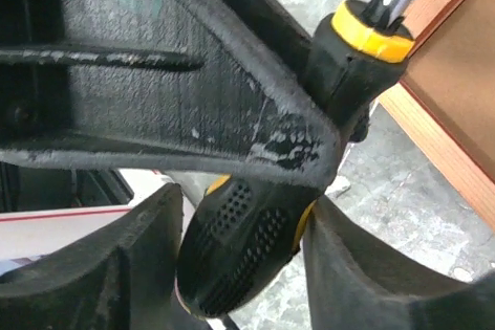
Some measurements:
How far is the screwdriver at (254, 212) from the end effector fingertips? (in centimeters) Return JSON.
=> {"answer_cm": 4.0}
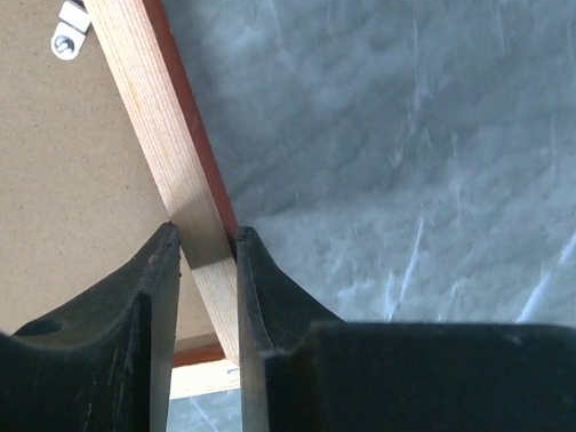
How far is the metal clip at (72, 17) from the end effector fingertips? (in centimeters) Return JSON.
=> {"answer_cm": 7.3}
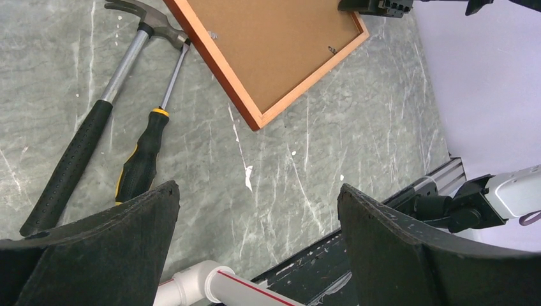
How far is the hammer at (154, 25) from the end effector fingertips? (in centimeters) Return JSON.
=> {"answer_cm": 23.6}
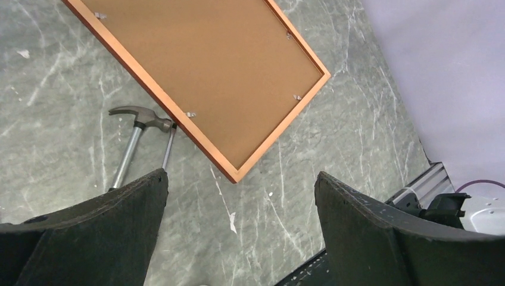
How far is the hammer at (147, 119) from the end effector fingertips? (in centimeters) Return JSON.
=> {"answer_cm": 25.9}
